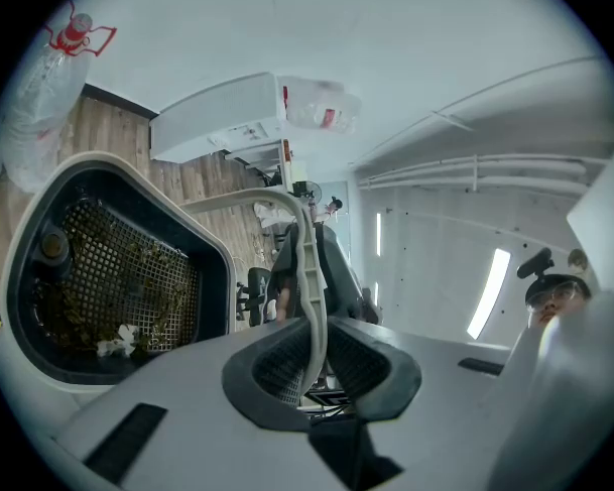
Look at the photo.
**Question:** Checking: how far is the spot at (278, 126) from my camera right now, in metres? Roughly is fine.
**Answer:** 0.69 m.

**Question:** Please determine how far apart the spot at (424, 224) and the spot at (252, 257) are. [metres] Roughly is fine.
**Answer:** 3.37 m.

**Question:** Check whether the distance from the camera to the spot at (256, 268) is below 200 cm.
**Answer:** Yes.

